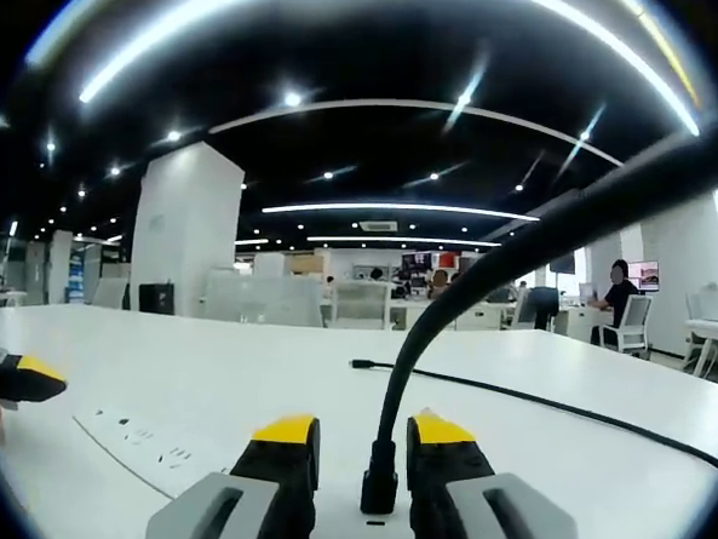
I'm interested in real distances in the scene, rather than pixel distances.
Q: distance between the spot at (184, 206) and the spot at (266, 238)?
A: 322 cm
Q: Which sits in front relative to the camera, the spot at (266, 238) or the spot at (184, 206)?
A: the spot at (184, 206)
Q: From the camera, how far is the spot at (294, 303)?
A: 94 cm
